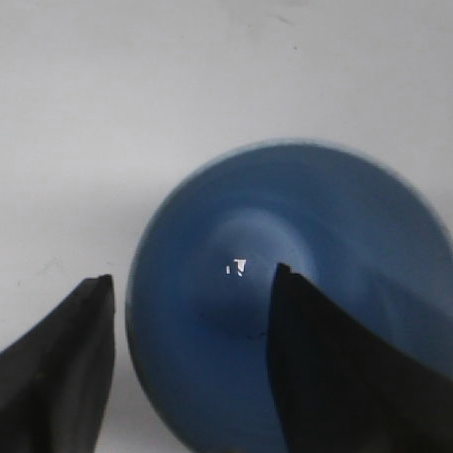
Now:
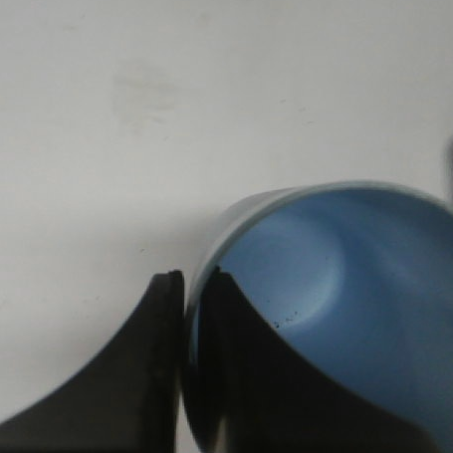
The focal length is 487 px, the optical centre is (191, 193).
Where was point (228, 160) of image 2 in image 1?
[400, 87]
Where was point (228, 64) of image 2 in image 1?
out of view
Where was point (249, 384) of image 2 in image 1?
on the gripper
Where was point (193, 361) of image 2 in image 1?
on the gripper
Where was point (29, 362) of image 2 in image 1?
hidden
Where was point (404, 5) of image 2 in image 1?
out of view
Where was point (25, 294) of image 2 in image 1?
[89, 252]
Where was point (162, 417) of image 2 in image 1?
on the gripper
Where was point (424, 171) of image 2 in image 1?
out of view
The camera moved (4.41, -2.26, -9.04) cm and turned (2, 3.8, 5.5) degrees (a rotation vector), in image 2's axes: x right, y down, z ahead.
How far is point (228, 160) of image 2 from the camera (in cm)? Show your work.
Match in image 1: (400, 87)
Lens distortion: small
With the camera's turn undone = (400, 87) rotated by (-2, -3.8, -5.5) degrees = (352, 90)
Shift in x = 352 - 228 = 124 px
Pixels from centre = 352 - 191 = 161 px
Depth = (focal length * move right - pixels from centre * move ahead) / shift = (487 * 4.41 - 161 * (-9.04)) / 124 = (2147.67 - (-1455.44)) / 124 = 3603.11 / 124 = 29.1 cm
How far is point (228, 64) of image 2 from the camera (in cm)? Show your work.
Match in image 1: out of view, so can't triangulate
Estimated depth ~ 29.9 cm
